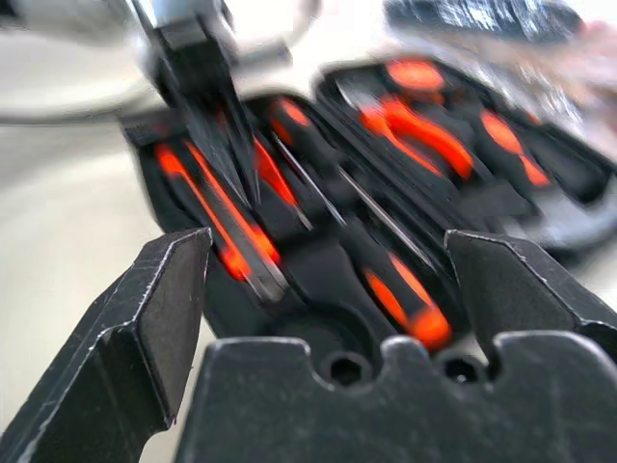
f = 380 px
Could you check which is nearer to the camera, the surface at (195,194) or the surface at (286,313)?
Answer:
the surface at (286,313)
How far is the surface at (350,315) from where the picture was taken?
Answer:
190 millimeters
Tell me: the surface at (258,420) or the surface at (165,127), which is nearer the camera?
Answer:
the surface at (258,420)
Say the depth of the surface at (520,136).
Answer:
288 millimeters
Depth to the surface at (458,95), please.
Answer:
324 millimeters
